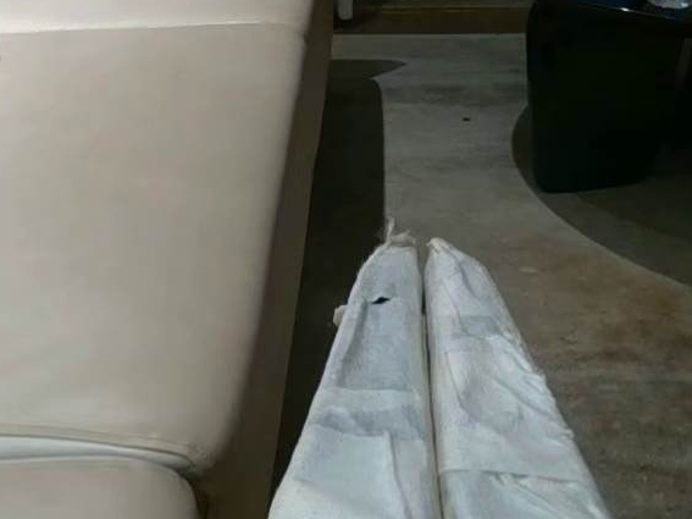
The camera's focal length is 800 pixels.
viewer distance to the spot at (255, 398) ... 20.8 in.
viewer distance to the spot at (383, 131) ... 69.8 in.
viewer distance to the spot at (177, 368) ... 19.4 in.
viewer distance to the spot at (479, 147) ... 66.8 in.
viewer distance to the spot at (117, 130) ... 29.8 in.
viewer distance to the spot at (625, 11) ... 41.2 in.
